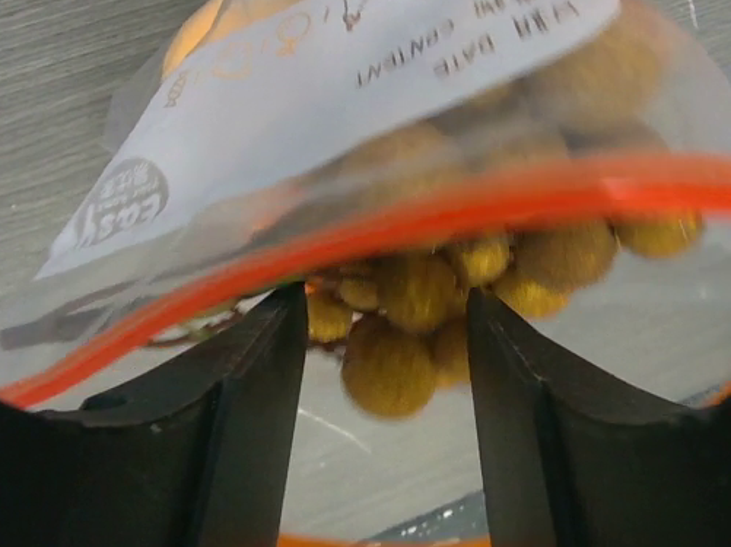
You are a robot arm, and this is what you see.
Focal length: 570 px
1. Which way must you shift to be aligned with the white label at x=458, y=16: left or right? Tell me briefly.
Measured against the claw, the white label at x=458, y=16 lies right.
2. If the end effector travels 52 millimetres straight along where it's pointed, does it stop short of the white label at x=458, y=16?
No.
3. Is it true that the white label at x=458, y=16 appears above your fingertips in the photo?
Yes.
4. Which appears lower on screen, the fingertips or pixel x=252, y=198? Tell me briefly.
In the image, the fingertips appear lower than pixel x=252, y=198.
